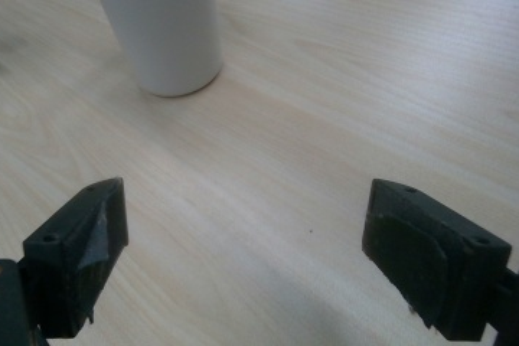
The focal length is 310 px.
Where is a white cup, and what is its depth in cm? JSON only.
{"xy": [166, 32], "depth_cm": 19.3}
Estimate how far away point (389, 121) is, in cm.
19.1
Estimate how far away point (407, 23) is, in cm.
24.5
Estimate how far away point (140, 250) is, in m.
0.166
